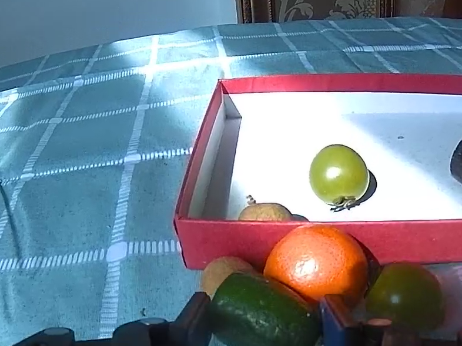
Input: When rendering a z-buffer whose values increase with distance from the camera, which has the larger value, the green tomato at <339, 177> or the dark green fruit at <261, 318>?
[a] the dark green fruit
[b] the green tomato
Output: b
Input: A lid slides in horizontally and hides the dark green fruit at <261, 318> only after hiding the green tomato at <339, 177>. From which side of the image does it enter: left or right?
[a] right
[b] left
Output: a
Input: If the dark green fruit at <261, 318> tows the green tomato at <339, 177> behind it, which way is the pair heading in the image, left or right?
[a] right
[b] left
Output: b
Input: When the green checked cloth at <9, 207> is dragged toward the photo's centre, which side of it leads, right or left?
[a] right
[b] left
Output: a
